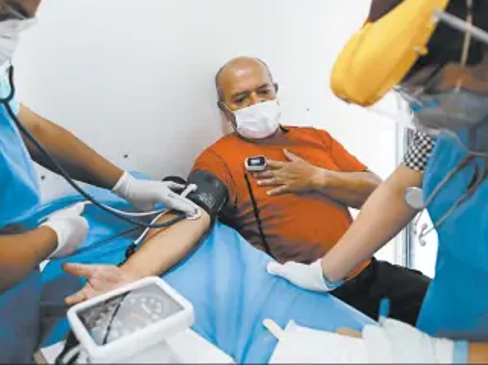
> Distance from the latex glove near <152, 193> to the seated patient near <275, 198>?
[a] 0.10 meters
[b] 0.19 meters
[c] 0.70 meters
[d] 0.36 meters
d
